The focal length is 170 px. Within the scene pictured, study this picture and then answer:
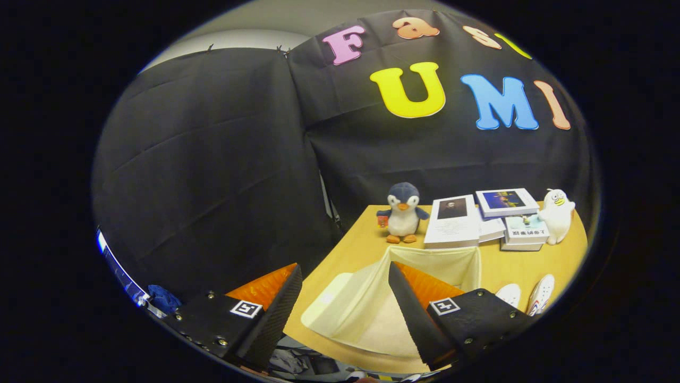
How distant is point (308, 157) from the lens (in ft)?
3.287

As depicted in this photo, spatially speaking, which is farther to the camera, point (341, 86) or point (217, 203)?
point (341, 86)

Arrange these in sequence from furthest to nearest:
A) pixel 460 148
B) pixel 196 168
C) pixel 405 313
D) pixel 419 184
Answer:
pixel 419 184 > pixel 460 148 > pixel 196 168 > pixel 405 313

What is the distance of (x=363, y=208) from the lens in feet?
3.578

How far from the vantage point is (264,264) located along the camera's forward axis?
74.9cm

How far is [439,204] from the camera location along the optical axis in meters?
0.604

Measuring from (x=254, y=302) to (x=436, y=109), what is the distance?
0.899 metres

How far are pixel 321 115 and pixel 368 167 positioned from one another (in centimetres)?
45.0

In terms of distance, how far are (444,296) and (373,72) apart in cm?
99.2

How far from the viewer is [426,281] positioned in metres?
0.101

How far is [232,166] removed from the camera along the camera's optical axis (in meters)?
0.630

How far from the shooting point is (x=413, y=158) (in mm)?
795

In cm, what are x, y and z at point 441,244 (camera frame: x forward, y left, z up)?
(42.6, -27.7, -15.0)

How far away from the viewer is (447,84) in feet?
1.693

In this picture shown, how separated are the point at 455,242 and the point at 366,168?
0.668m

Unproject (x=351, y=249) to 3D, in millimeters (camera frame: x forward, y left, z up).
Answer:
(661, -30, -230)

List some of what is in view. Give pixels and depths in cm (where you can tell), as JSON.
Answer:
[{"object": "table", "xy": [362, 249], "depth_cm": 63.8}, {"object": "penguin", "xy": [402, 213], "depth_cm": 55.7}, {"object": "white toy", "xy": [556, 213]}]

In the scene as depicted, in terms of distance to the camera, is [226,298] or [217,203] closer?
[226,298]
